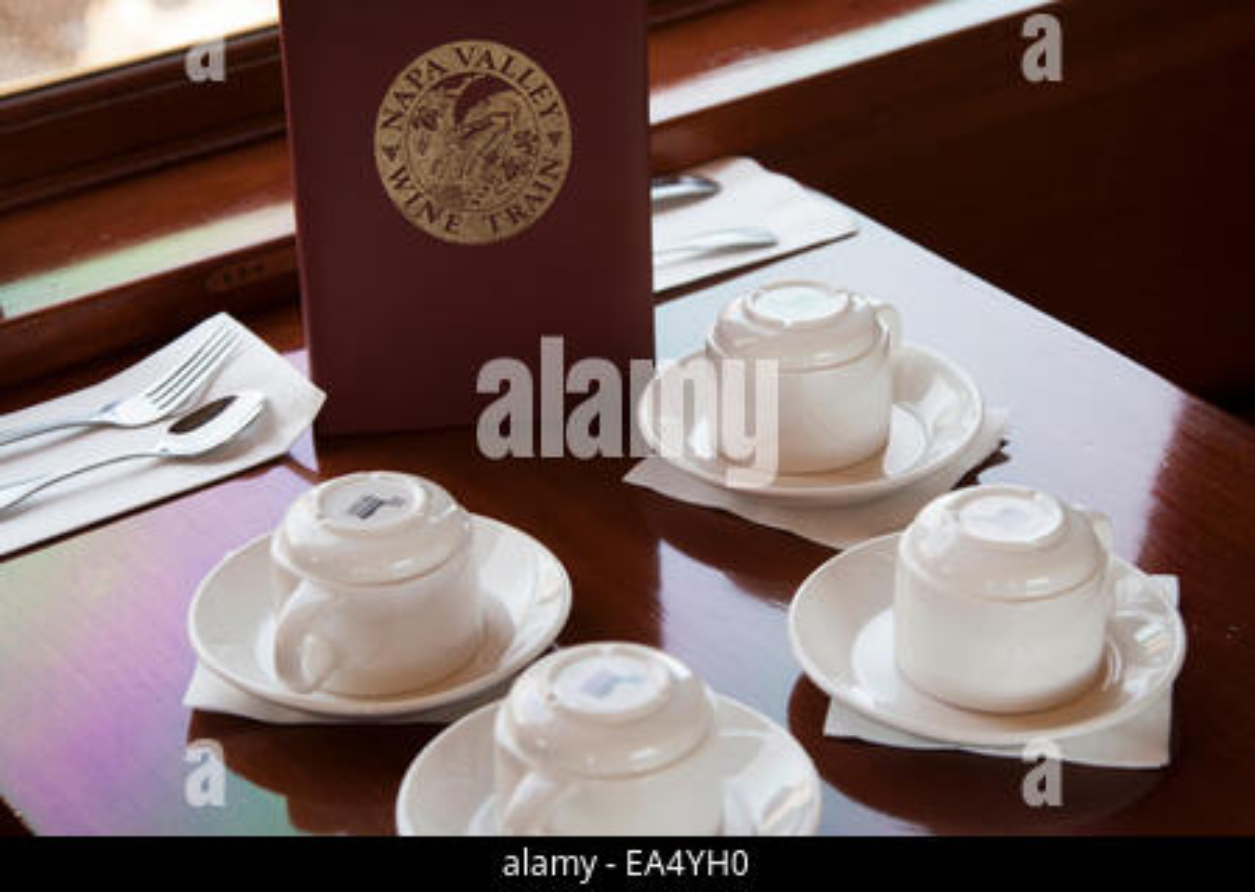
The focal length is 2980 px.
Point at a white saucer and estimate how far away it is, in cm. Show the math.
Position in the image: (748, 770)
Endpoints: (402, 781), (815, 776)
Size in the image = √((815 - 402)² + (781 - 776)²) = 413 px
True size ≈ 15.3 cm
Depth = focal length × true size / size in the image = 2980 × 15.3 / 413 = 110.4 cm
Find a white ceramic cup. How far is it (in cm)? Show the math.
Position in the image: (606, 748)
Endpoints: (495, 745), (715, 748)
Size in the image = √((715 - 495)² + (748 - 745)²) = 220 px
True size ≈ 7.7 cm
Depth = focal length × true size / size in the image = 2980 × 7.7 / 220 = 104.3 cm
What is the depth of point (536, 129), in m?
1.352
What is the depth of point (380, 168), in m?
1.345
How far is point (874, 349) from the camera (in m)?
1.312
